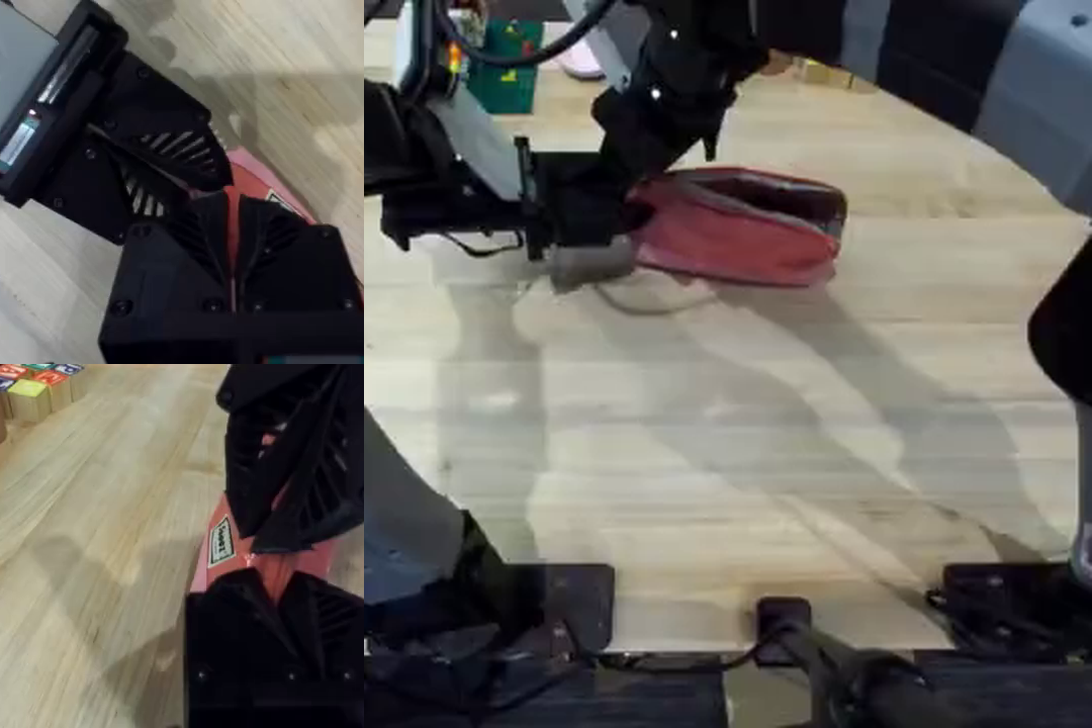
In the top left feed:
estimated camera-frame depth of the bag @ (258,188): 0.233 m.
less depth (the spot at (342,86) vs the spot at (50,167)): The spot at (50,167).
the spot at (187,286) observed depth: 0.124 m.
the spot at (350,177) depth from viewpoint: 0.279 m.
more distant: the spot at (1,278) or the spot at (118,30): The spot at (1,278).
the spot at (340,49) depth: 0.263 m.
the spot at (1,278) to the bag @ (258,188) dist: 0.237 m.
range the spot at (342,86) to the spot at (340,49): 0.028 m.
